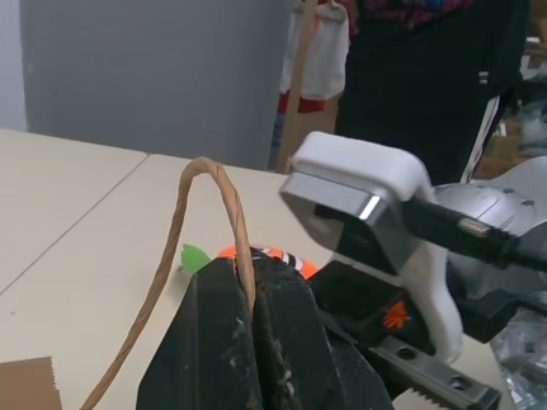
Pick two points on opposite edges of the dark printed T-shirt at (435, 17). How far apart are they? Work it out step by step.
Physical size ~ 29.0 cm
Edges: (359, 17), (527, 17)
Size in the image = 527 - 359 = 168 px
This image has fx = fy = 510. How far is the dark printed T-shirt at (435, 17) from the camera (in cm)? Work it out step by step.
Depth = focal length * physical size / size in the image = 510 * 29.0 / 168 = 88.0 cm
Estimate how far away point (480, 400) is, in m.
0.16
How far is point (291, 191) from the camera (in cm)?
16.4
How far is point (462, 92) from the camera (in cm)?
91.5
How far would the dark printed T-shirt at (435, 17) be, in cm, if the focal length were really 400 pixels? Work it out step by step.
Depth = focal length * physical size / size in the image = 400 * 29.0 / 168 = 69.0 cm
